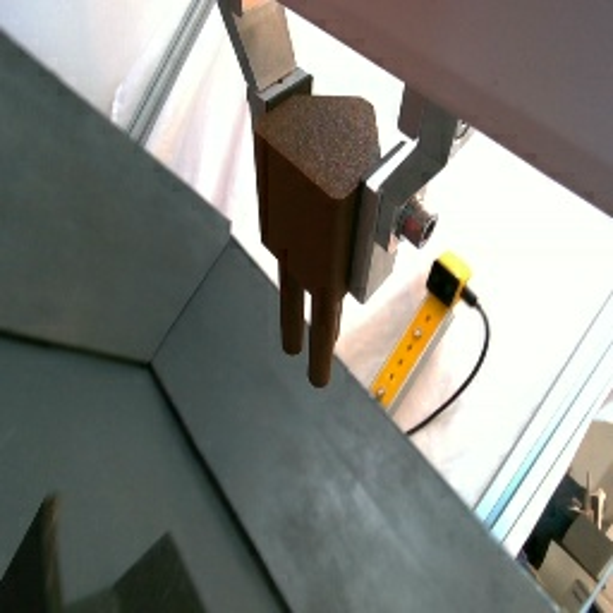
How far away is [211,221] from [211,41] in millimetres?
484

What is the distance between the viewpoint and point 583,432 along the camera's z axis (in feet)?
1.472

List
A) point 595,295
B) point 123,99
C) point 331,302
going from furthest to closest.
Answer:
point 123,99
point 595,295
point 331,302

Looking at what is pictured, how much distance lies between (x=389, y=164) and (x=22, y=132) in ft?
1.280

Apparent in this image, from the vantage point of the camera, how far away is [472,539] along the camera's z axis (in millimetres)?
388

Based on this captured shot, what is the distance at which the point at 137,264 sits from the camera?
0.456 meters

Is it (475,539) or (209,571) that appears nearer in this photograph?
(209,571)

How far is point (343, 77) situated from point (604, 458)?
3699 mm

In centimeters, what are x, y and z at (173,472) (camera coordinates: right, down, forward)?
(-12.5, 12.2, 37.0)

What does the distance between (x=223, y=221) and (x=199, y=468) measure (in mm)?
312

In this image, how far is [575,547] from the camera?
2.632m

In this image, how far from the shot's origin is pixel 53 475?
0.273 meters

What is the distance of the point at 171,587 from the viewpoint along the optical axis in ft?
0.784

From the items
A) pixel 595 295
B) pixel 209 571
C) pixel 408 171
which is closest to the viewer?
pixel 408 171

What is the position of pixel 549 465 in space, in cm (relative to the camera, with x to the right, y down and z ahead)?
(29.7, 14.0, 44.1)

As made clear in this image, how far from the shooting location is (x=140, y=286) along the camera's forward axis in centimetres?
45.7

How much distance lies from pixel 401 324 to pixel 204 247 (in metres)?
0.310

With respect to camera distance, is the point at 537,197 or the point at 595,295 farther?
the point at 537,197

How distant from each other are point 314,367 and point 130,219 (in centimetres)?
36.6

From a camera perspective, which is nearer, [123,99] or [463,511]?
[463,511]

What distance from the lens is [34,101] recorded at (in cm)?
36.3

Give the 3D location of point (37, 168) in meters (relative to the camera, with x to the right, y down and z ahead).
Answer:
(-0.255, -0.102, 0.361)

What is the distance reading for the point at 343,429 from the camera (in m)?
0.443
